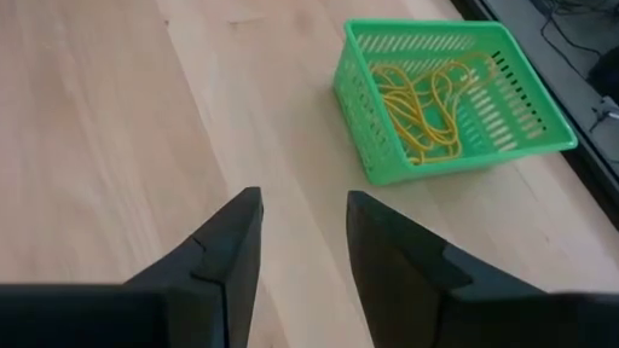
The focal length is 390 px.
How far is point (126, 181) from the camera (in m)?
0.227
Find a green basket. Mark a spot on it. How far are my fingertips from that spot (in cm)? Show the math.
Where the fingertips would meet: at (309, 203), depth ≈ 10.9 cm
Green basket: at (450, 98), depth ≈ 33.4 cm
Forward = object depth - fingertip depth = 33.4 - 10.9 = 22.5 cm
Right of the fingertips ≈ 14.3 cm
Down from the fingertips ≈ -5.1 cm
Straight-line distance = √(forward² + right² + down²) = √(22.5² + 14.3² + (-5.1)²) = 27.1 cm
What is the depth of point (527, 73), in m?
0.296
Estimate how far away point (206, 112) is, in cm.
26.4
